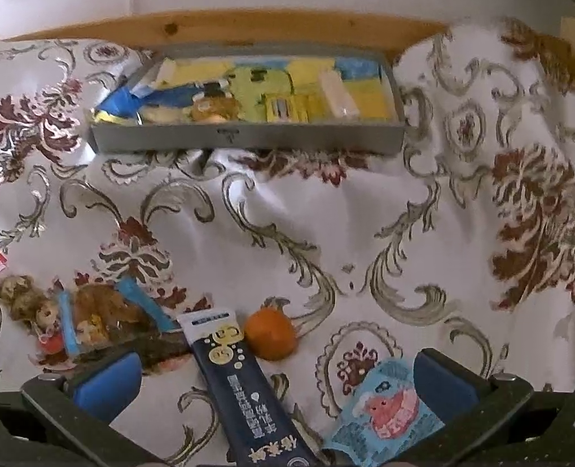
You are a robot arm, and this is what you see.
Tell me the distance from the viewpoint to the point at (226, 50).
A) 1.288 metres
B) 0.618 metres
B
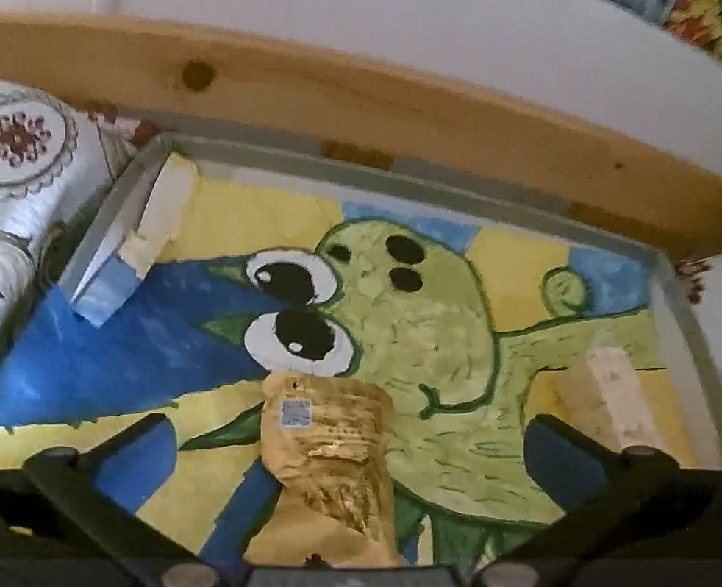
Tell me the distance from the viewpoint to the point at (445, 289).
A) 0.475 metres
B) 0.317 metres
B
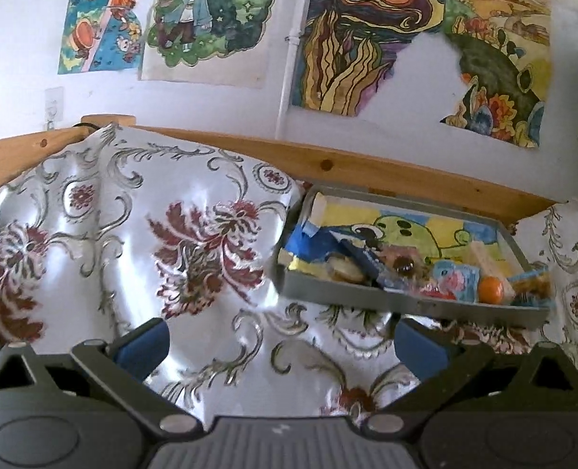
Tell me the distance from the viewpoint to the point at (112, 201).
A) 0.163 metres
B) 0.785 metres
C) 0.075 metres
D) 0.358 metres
D
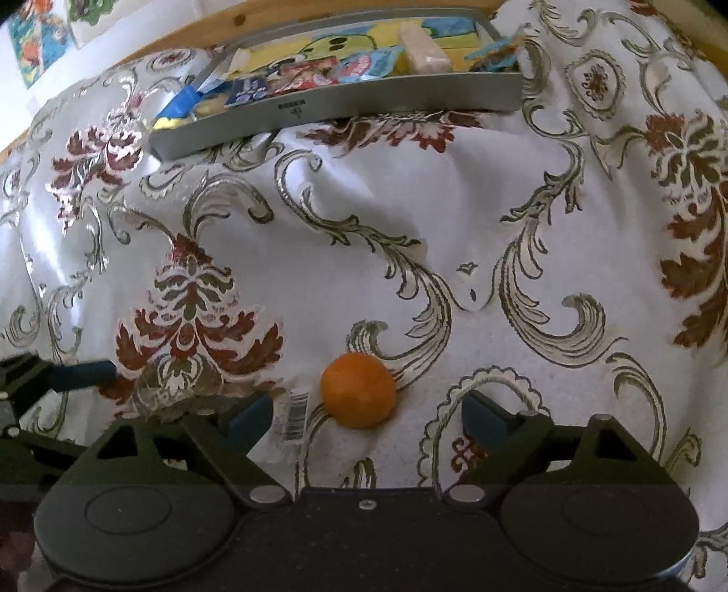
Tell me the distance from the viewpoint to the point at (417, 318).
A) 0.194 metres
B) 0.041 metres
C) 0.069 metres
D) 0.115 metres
A
